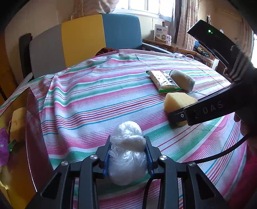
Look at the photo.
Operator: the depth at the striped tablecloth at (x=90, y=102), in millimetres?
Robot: 181 millimetres
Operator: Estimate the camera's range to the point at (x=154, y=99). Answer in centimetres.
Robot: 20 centimetres
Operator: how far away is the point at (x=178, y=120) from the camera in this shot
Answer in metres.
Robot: 0.13 metres
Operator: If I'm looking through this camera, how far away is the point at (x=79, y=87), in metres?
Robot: 0.22 metres
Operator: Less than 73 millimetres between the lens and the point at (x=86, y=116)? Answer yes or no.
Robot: no
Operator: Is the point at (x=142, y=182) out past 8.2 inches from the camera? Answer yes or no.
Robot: no
